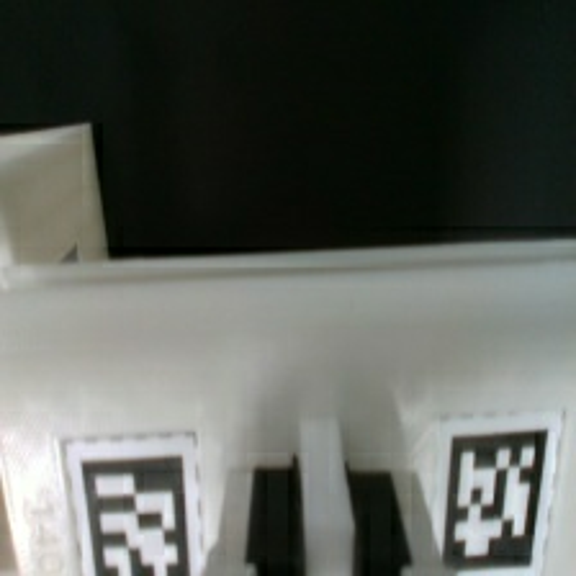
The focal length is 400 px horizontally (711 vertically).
Estimate the camera's range to pixel [502, 302]. Give it in centimeters. A rough figure will do. Answer: 8
What's the distance between pixel [163, 255] and pixel [502, 302]? Give it in centimeters. A rough figure will do. Answer: 11
Estimate the distance between the camera and pixel [286, 39]. Give it in centimeters. A rough figure will do. Answer: 13
Need depth of pixel [459, 407] from the camera. Give it in centimeters. A rough figure will do. Answer: 8
What's the distance to pixel [163, 255] from the camera position? Give it in centimeters. A rough figure will do. Answer: 14
